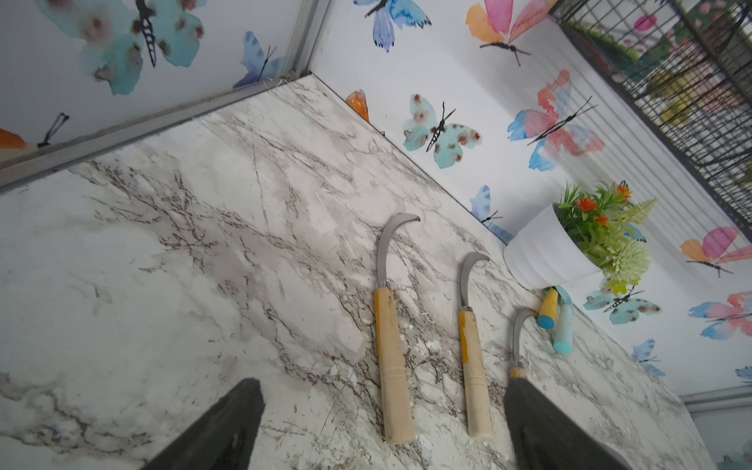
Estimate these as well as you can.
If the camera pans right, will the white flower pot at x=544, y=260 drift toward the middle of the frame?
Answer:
yes
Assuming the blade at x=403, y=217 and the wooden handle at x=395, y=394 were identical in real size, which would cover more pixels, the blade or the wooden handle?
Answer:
the wooden handle
